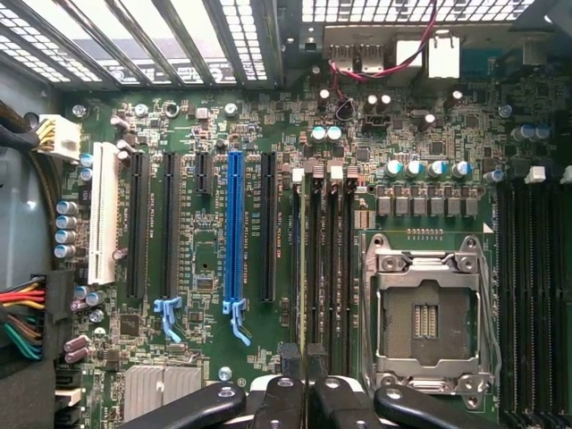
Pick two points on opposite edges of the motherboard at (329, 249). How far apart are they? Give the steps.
Actual size ≈ 31.1 cm
Edges: (57, 255), (563, 245)
Size in the image = √((563 - 57)² + (255 - 245)²) = 506 px
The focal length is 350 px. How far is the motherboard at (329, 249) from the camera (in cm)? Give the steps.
Depth = focal length × actual size / size in the image = 350 × 31.1 / 506 = 21.5 cm
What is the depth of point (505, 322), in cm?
20.8
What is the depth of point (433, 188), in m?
0.217
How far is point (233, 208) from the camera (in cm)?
21.5
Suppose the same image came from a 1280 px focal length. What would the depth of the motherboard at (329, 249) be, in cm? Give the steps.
Depth = focal length × actual size / size in the image = 1280 × 31.1 / 506 = 78.7 cm
